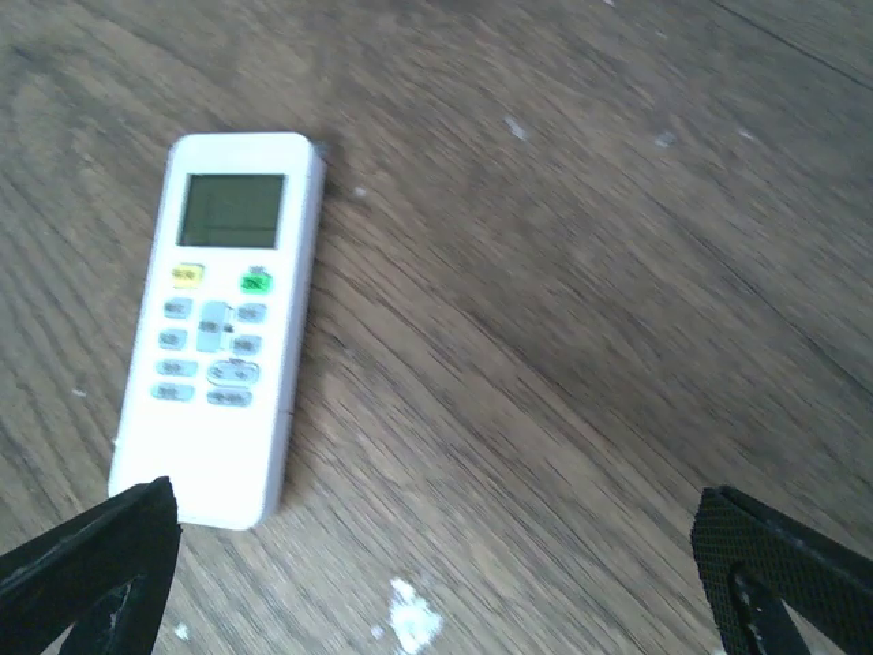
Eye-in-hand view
Input: Suppose the gripper doesn't move. Would the remote at (208, 410) need to move left to come in line with it? Yes or no?
Output: no
Input: Direction in the image for moving the yellow button at (186, 273) to the remote at (208, 410)? Answer up or down.
Output: down
Input: is the yellow button at (186, 273) left of your jaws? Yes or no?
Output: yes
Input: Is the green button at (255, 283) placed to the right of the hand? Yes or no?
Output: no
Input: To reach the remote at (208, 410) in this image, which way should the green button at (255, 283) go vertically?
Output: down
